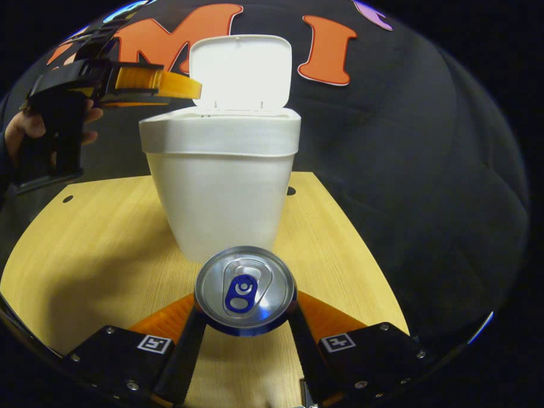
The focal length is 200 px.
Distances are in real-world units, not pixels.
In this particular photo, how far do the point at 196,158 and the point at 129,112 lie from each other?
16.86 inches

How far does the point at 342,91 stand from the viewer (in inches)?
16.85

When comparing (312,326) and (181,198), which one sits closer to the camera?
(312,326)

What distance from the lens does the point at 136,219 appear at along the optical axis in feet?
1.23

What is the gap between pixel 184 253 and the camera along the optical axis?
30.8 centimetres

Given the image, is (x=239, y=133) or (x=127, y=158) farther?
(x=127, y=158)

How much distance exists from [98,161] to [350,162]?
88.8 centimetres

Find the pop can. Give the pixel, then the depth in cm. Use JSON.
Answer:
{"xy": [244, 290], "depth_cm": 10.2}

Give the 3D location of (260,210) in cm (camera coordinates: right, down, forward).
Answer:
(-1.5, 1.0, 24.9)

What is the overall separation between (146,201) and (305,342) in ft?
1.71

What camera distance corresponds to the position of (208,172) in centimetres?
20.0

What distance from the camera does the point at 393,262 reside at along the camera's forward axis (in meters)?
0.65

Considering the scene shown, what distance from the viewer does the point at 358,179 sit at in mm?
619

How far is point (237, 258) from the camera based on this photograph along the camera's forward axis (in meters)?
0.12

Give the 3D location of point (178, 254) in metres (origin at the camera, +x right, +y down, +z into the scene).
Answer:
(-0.177, 0.110, 0.322)

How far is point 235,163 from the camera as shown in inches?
7.65

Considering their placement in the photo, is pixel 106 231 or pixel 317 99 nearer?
pixel 106 231

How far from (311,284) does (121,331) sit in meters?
0.31
